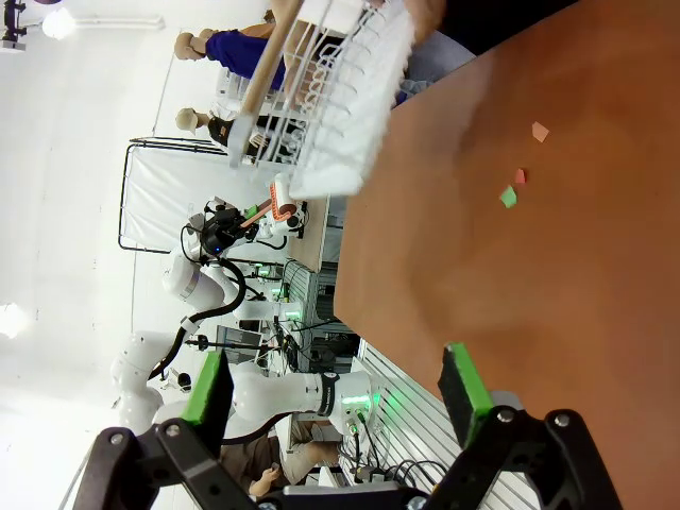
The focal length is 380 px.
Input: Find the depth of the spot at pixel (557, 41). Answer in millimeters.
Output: 401 mm.
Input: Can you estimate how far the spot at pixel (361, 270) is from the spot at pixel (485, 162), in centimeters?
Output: 53.9 cm.
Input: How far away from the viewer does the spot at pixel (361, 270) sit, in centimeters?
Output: 104.2 cm.
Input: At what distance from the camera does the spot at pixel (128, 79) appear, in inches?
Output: 122.8 in.
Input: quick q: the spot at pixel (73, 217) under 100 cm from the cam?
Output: No.
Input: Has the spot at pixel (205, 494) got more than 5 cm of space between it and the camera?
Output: Yes.
